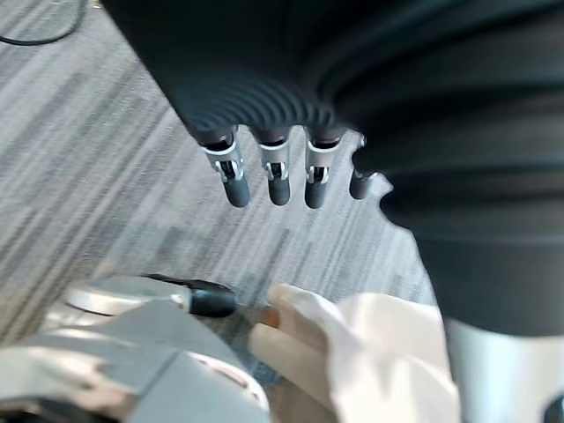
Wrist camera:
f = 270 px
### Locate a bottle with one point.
The camera can't see the bottle from here.

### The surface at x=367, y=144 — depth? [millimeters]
Estimated at 69 mm.

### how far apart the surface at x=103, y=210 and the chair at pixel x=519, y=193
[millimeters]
I don't see any chair in this image.

